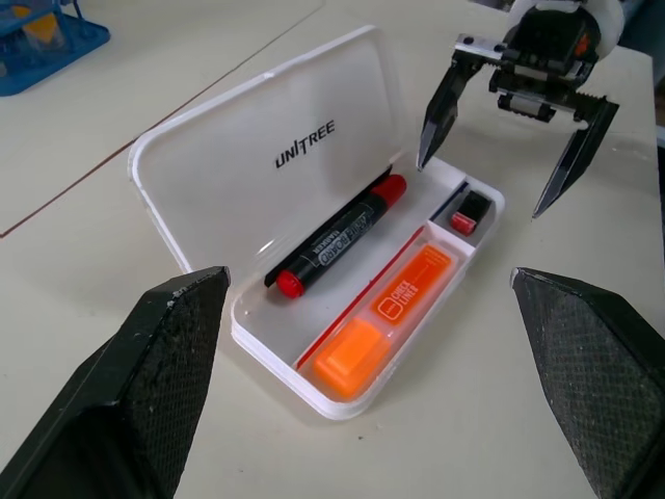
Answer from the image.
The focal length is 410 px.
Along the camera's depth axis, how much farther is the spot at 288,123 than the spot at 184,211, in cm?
Roughly 3.9 cm farther from the camera.
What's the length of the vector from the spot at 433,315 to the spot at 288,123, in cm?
Somewhere around 13.7 cm.
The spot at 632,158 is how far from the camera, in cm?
It's 36.8 cm away.
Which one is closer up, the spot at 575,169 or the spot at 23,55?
Pretty sure it's the spot at 575,169.
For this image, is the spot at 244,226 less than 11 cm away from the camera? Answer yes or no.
No.
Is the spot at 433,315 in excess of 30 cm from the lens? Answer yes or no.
No.
